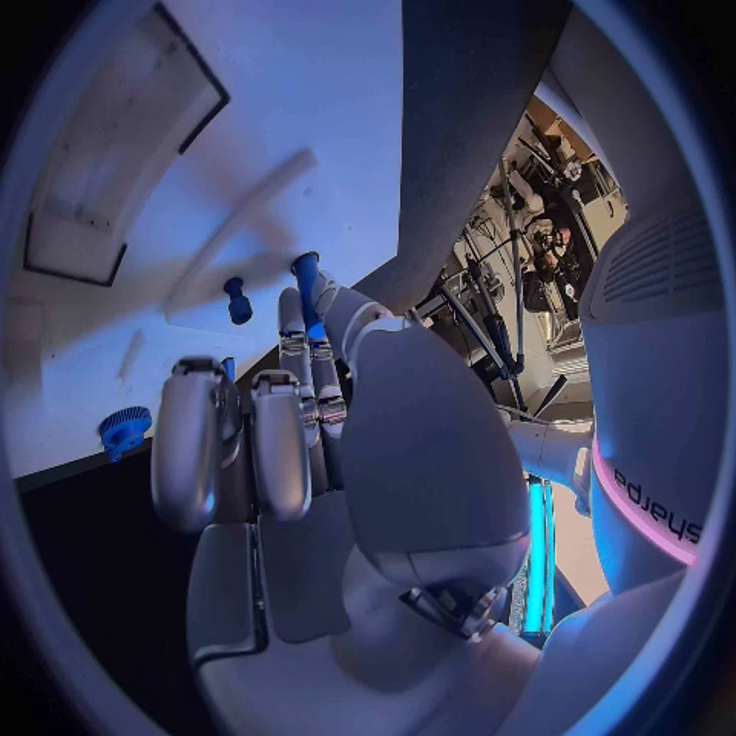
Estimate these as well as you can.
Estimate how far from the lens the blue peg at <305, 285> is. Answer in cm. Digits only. 12.8
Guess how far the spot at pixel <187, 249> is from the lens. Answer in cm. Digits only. 7.2
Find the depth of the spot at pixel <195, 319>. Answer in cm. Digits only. 10.9
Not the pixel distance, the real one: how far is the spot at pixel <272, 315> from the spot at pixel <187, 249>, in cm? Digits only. 10.4
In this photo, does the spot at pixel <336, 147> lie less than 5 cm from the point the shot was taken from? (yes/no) no
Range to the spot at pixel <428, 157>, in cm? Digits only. 11.7
